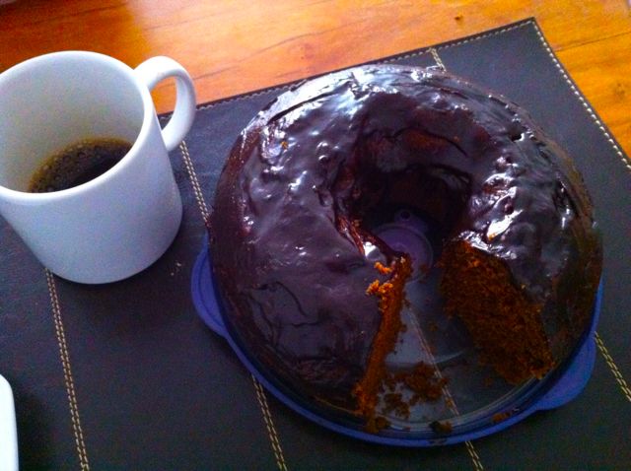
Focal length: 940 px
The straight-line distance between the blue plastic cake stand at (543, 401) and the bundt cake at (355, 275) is 147 millimetres.
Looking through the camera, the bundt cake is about 558 millimetres away.
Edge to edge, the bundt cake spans 241 millimetres.
